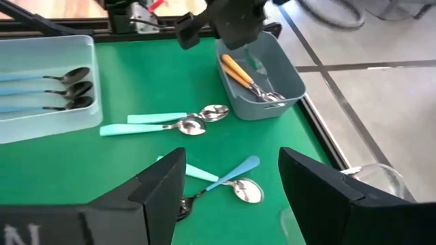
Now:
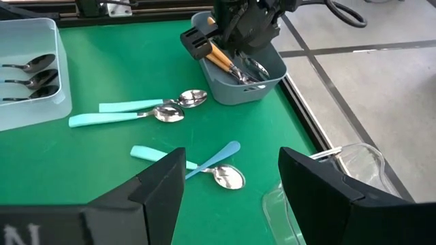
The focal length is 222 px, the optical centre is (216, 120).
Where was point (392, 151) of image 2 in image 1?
[407, 171]
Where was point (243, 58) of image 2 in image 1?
[262, 74]
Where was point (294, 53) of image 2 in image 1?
[308, 68]
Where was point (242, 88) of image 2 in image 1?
[263, 105]
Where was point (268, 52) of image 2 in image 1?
[289, 71]
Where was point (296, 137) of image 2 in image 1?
[313, 154]
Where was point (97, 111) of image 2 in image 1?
[126, 122]
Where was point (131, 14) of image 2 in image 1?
[158, 31]
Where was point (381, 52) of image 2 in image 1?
[396, 69]
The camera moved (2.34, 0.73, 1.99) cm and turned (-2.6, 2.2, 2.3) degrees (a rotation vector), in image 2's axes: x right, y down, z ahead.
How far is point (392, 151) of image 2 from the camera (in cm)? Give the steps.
In image 1: (407, 171)
Lens distortion: small
With the camera's turn undone = (407, 171) rotated by (2.6, -2.2, -2.3) degrees = (393, 152)
Parallax in x = 393 - 392 = 1 px, too small to triangulate
Depth by eye ≈ 150.1 cm
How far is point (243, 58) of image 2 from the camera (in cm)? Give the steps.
In image 1: (262, 74)
Lens distortion: small
With the camera's turn undone = (262, 74) rotated by (2.6, -2.2, -2.3) degrees = (252, 62)
Parallax in x = 252 - 243 = 9 px, too small to triangulate
Depth by eye ≈ 50.1 cm
